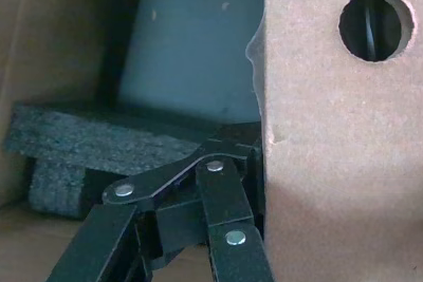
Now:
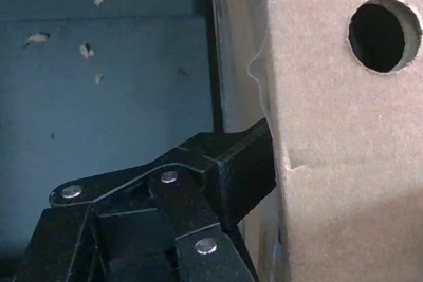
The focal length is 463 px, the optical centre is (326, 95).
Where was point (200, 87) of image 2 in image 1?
hidden
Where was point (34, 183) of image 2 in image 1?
[163, 61]
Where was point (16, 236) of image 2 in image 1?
[141, 92]
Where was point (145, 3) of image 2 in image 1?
out of view
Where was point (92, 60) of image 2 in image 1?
out of view
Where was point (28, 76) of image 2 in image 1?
out of view
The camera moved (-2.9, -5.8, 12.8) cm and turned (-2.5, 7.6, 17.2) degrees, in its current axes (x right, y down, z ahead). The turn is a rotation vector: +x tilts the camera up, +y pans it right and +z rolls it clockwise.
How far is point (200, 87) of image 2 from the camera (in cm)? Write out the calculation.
In image 1: hidden, so can't triangulate
Depth by eye ≈ 35.9 cm
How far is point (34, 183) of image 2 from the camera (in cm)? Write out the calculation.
In image 1: (163, 61)
Lens distortion: small
Without the rotation = (163, 61) rotated by (2.5, -7.6, -17.2) degrees = (85, 101)
Disparity in y = 101 - 183 = -82 px
Pixels from centre = 101 - 95 = 6 px
Depth = (focal length × move down - pixels from centre × move ahead) / disparity = (463 × (-5.8) - 6 × 12.8) / (-82) = (-2685.4 - 76.8) / (-82) = -2762.2 / (-82) = 33.7 cm
